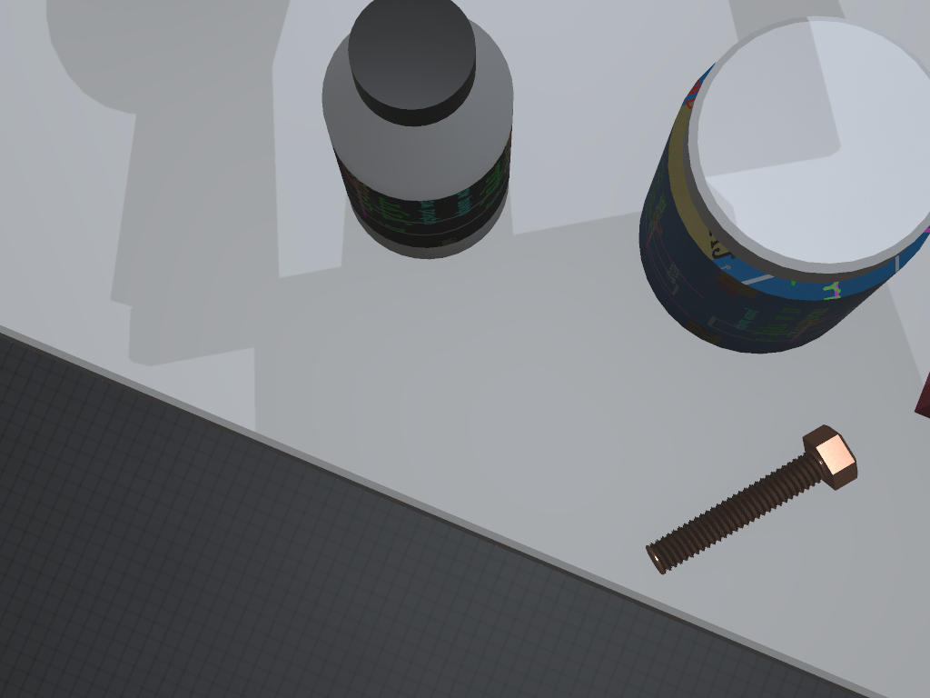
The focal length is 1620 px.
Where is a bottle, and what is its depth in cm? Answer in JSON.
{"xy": [420, 125], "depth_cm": 39.1}
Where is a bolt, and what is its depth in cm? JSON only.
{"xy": [760, 497], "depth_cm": 46.2}
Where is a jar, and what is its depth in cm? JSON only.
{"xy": [790, 184], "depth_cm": 38.4}
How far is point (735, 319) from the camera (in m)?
0.437
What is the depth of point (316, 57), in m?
0.499
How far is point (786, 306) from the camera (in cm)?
40.8
